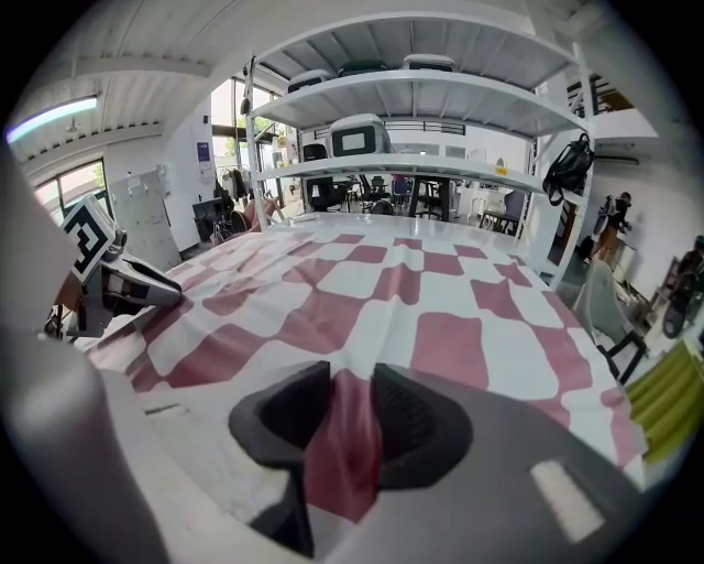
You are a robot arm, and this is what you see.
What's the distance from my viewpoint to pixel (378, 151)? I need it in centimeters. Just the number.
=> 72.0
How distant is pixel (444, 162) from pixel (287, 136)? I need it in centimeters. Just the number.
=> 88.2
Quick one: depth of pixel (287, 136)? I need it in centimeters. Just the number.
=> 76.3
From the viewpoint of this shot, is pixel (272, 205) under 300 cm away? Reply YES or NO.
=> YES
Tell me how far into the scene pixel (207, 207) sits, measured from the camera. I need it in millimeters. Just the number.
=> 2771
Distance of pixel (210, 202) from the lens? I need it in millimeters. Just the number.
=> 2789
